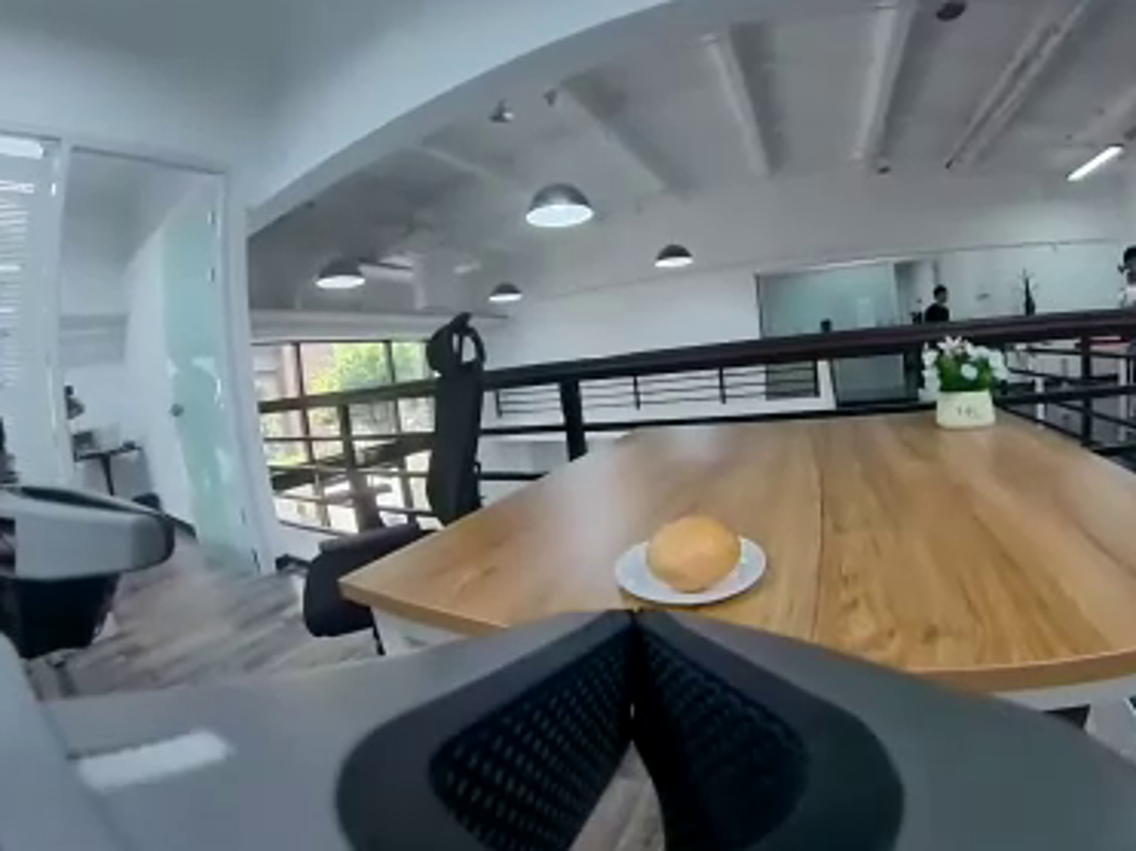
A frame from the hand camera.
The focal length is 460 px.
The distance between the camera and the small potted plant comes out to 82 cm.
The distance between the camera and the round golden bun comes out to 40 cm.
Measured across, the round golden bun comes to 7 cm.
